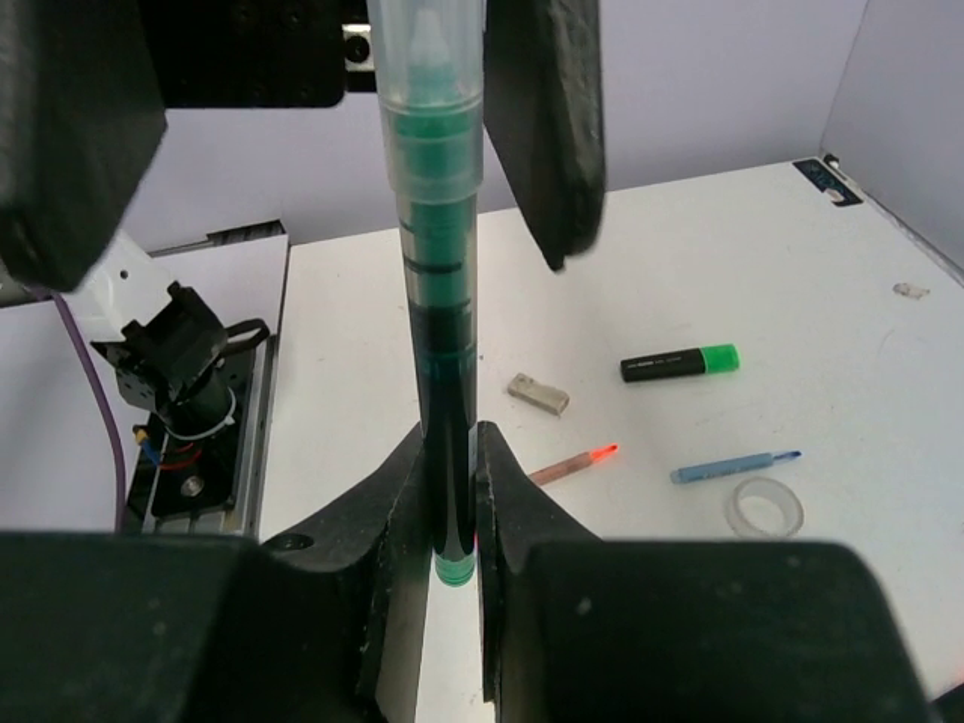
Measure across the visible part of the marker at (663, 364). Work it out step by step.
Physical size ≈ 10.8 cm
Endpoints: (621, 370), (739, 356)
Size in the image = √((739 − 621)² + (370 − 356)²) = 119 px
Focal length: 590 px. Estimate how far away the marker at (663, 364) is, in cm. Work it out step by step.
Depth = focal length × physical size / size in the image = 590 × 10.8 / 119 = 53.5 cm
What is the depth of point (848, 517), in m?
0.439
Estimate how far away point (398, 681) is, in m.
0.082
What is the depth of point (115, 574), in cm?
3.3
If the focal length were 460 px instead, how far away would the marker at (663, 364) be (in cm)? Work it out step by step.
Depth = focal length × physical size / size in the image = 460 × 10.8 / 119 = 41.7 cm
